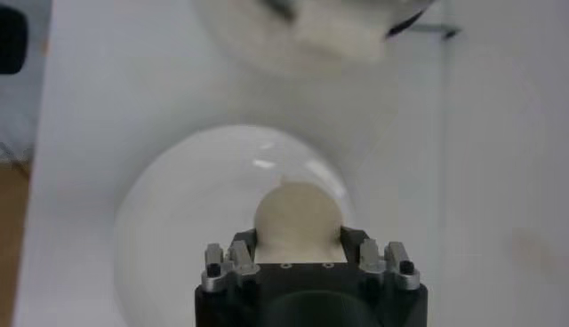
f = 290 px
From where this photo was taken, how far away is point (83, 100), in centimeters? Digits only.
34.0
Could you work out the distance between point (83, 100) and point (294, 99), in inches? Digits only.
10.5
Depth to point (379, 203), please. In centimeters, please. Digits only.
46.9
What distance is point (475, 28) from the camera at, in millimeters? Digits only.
559
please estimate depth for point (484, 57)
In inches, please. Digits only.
22.1
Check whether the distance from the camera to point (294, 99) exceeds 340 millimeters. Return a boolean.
True
